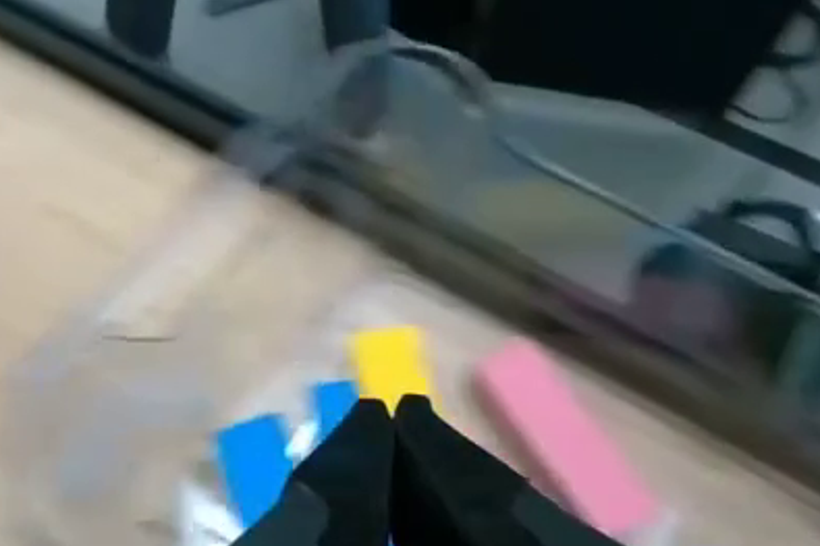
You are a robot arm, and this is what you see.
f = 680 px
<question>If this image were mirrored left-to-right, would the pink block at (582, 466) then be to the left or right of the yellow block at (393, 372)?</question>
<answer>Left</answer>
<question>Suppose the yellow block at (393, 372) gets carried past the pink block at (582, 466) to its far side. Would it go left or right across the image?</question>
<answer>Right</answer>
